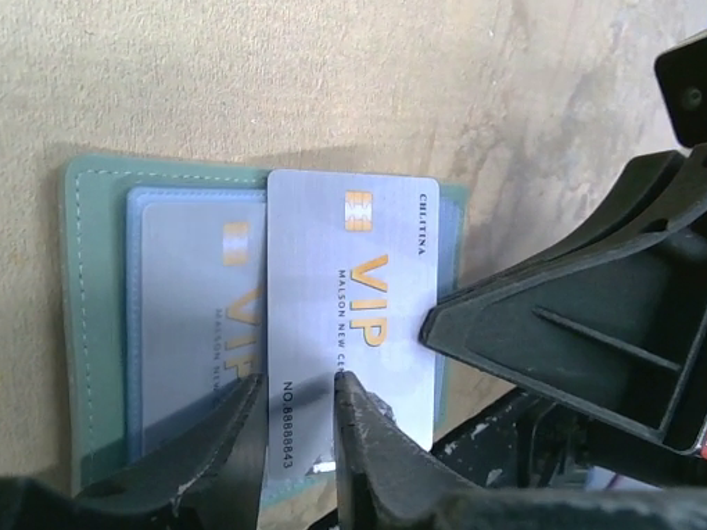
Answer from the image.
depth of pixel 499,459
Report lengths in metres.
0.296 metres
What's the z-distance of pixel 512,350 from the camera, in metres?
0.164 metres
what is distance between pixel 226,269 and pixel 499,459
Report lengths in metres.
0.225 metres
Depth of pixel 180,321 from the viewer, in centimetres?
12.6 centimetres
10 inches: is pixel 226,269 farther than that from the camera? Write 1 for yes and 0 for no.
0
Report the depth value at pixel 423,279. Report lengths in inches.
6.8 inches
